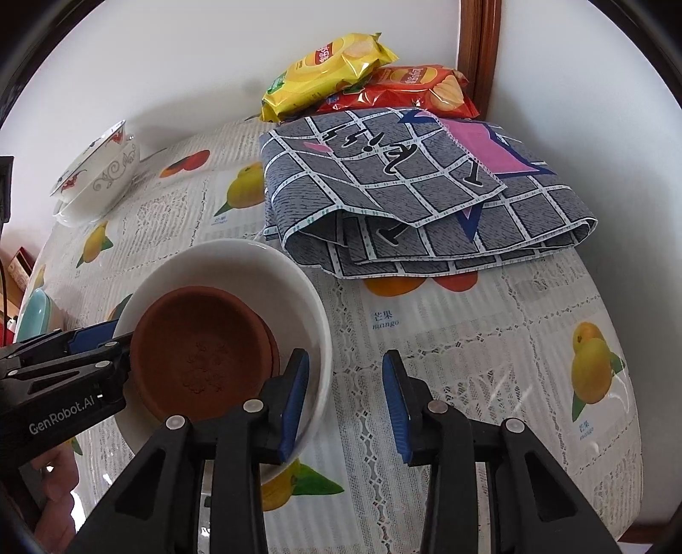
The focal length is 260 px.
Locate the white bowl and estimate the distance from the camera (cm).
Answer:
(239, 264), 12.9 cm

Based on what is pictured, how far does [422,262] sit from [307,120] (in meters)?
0.184

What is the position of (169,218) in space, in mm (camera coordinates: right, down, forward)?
(-192, -78, 232)

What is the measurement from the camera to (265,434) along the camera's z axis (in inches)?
2.68

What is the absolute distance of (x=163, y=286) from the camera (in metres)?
0.122

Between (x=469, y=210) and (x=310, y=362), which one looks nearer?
(x=310, y=362)

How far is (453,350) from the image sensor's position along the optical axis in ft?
0.487

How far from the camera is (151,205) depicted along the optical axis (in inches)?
9.84

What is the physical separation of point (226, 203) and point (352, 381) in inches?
8.03

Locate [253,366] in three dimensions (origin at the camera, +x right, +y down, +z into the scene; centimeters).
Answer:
(-4.4, 3.6, 11.6)

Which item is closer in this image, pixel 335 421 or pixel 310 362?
pixel 310 362

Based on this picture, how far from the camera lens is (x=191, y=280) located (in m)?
0.129

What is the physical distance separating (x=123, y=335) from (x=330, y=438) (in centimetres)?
12.6

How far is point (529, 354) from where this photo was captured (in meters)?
0.142

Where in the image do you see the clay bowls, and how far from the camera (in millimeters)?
(200, 345), 121 millimeters

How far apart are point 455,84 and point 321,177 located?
239 millimetres

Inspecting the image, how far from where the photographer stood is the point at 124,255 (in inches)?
8.40

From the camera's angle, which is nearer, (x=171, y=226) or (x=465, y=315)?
(x=465, y=315)

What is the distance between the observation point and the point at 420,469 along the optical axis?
0.114 meters
